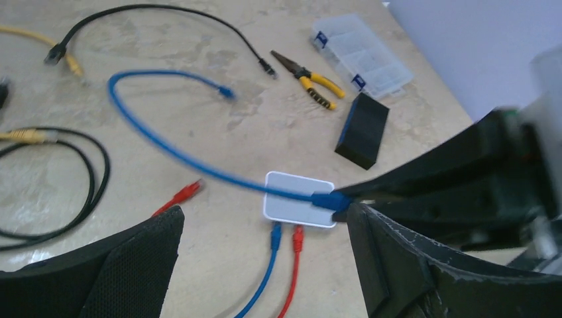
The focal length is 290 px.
<question>How far must I translate sideways so my jaws align with the red plug located at (190, 189), in inches? Answer in JSON. Use signs: + is right.</question>
<answer>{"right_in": -4.4}</answer>
<question>Approach-axis distance from fingertips to the red plug located at (190, 189), please. Answer in inches. Answer in JSON.</question>
<answer>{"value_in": 5.2}</answer>
